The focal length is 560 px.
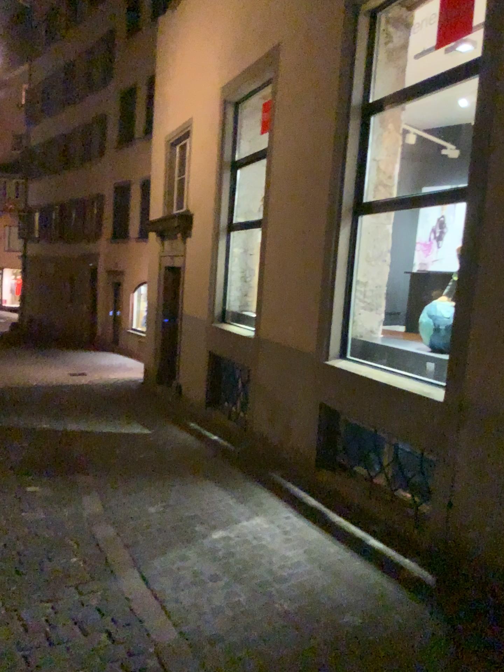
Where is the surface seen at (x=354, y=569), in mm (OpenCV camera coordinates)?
(647, 1509, 3482)

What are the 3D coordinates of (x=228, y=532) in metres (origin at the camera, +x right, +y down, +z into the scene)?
(-0.16, 1.47, 4.00)

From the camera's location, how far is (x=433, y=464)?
374 centimetres

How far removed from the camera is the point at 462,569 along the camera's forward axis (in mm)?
3424

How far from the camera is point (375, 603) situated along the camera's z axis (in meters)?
3.10

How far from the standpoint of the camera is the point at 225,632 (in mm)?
2789

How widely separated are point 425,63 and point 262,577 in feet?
12.3

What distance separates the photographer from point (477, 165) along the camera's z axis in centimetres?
334

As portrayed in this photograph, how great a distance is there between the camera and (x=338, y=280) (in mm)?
4965

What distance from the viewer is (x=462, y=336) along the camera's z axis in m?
3.49

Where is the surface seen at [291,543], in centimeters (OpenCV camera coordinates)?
(28, 149, 385)

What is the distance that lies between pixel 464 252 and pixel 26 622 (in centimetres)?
319

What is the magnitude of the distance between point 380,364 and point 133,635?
2.85 meters

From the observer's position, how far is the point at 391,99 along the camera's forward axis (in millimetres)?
4504

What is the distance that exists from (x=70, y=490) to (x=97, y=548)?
3.63 feet

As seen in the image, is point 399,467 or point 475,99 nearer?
point 475,99

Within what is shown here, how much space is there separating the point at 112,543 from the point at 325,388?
2192mm

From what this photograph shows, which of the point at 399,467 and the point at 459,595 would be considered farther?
the point at 399,467

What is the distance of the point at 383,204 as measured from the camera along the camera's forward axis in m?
4.46

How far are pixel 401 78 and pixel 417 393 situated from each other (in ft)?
8.38
